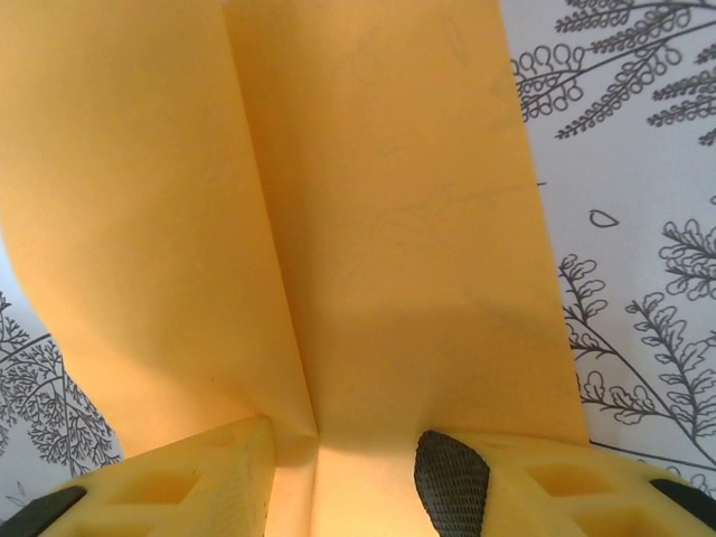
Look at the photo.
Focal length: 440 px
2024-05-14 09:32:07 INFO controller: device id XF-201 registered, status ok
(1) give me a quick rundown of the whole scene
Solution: A folded orange sheet lies on a white surface printed with black line drawings of leafy branches. Two yellow gripper fingers with dark textured pads reach in from the bottom of the view.
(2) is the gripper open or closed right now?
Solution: Open, with a gap between the fingers.
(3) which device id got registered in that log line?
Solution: The registered device id is XF-201.
(4) Looking at this photo, what's the depth of the paper at (380, 225)? In centimeters, please.
Solution: About 7.8 cm
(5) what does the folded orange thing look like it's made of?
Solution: It looks like thin paper.
